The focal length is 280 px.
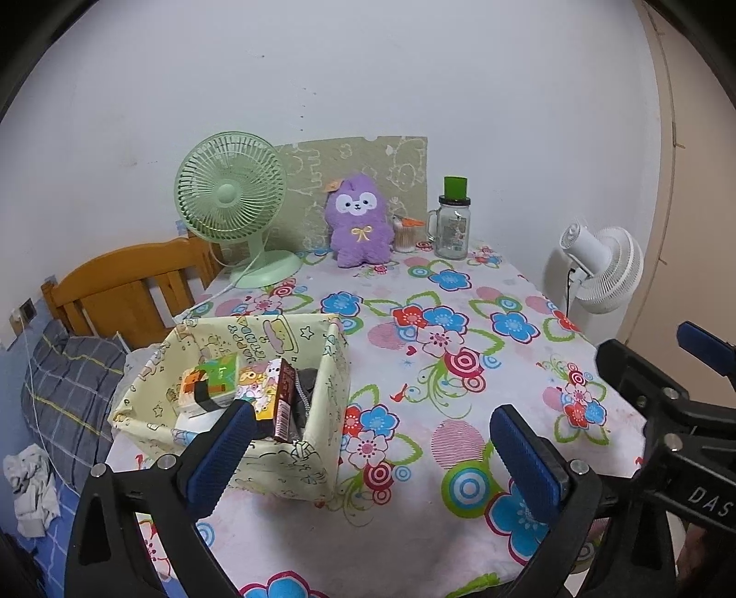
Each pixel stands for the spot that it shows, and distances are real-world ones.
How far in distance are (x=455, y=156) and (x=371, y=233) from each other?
0.324 meters

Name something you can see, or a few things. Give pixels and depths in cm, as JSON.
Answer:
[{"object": "purple plush toy", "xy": [359, 227], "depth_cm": 57.9}, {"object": "small toothpick holder", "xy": [405, 234], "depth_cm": 64.0}, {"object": "green lid", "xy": [455, 188], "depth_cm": 54.2}, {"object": "pale yellow fabric box", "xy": [318, 414], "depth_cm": 18.3}, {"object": "green desk fan", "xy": [231, 198], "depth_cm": 41.3}]

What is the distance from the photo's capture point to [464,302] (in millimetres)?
469

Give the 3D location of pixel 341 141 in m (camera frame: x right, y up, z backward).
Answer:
(-0.071, 0.430, -0.577)

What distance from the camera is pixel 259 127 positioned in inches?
20.60

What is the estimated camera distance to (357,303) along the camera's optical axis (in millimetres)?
476

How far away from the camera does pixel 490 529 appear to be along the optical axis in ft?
0.577

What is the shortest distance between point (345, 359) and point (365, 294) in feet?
0.771

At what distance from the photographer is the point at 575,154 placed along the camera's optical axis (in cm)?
60.0

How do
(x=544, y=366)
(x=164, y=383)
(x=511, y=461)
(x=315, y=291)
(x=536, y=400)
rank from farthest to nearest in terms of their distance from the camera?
(x=315, y=291)
(x=544, y=366)
(x=536, y=400)
(x=164, y=383)
(x=511, y=461)

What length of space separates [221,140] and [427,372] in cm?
49.6

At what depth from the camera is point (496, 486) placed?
210 millimetres

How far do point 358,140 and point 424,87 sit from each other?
22.4 cm

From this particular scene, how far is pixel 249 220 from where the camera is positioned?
0.458m

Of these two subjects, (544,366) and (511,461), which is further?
(544,366)

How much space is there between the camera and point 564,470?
2.39 inches

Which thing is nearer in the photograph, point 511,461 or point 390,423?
point 511,461

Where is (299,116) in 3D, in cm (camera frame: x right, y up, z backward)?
(-17.0, 48.6, -52.6)
